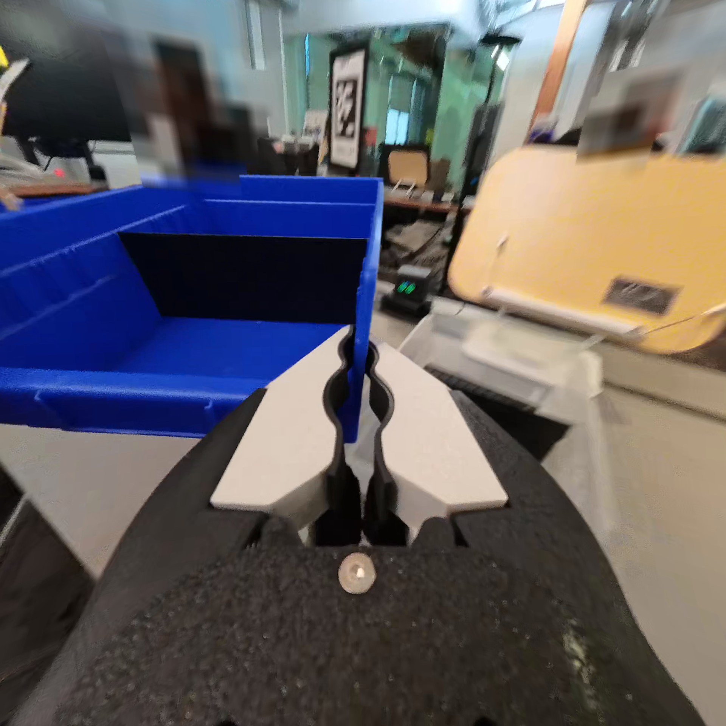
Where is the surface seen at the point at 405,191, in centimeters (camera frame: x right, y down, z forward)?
(37.5, -152.6, 271.1)

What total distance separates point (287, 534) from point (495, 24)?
6520mm

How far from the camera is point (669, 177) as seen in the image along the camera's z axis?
0.39 m

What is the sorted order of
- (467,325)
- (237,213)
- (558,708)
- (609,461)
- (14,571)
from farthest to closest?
(467,325) > (14,571) > (609,461) > (237,213) > (558,708)

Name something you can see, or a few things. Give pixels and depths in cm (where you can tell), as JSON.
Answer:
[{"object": "clear tray", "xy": [511, 361]}, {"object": "yellow board", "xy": [589, 235], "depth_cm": 43.1}]

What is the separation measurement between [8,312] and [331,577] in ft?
0.77

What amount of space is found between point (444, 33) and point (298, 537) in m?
6.50

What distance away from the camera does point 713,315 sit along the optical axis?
37.3 centimetres

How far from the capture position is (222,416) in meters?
0.13

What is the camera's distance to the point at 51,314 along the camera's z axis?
0.19m

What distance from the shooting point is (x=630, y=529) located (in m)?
0.31

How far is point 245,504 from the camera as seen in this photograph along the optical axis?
0.06m

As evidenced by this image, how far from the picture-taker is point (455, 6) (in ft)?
12.27

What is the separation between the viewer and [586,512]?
249 mm

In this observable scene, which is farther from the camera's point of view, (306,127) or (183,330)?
(306,127)

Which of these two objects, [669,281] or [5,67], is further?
[5,67]

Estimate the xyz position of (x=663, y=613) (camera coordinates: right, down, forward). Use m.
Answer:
(0.250, 0.209, 0.254)

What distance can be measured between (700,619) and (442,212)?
97.77 inches
